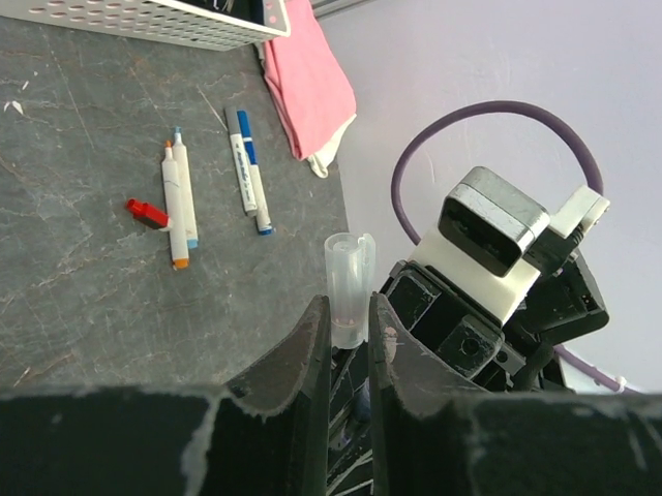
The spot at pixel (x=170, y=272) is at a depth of 0.381 meters.
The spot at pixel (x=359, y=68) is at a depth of 0.855 meters.
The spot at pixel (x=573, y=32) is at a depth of 0.717 meters.
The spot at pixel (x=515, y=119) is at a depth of 0.753 meters.
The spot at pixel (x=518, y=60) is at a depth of 0.749 meters.
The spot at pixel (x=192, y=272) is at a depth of 0.409 meters.
